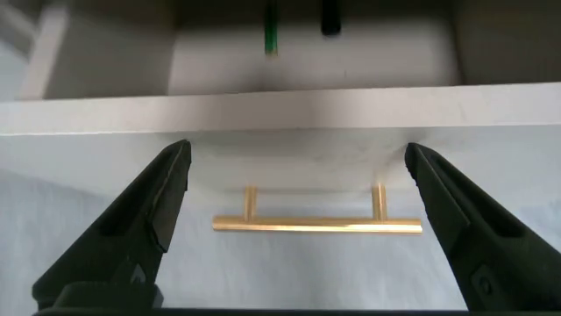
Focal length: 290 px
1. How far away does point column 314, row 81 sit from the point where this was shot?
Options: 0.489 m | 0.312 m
0.312 m
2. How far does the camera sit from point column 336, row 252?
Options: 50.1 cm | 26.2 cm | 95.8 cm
26.2 cm
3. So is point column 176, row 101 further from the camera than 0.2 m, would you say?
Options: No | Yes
No
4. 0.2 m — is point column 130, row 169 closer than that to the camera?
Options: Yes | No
Yes
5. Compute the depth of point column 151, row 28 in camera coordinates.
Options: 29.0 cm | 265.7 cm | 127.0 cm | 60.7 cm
29.0 cm
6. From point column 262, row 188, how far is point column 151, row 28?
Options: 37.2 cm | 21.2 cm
21.2 cm
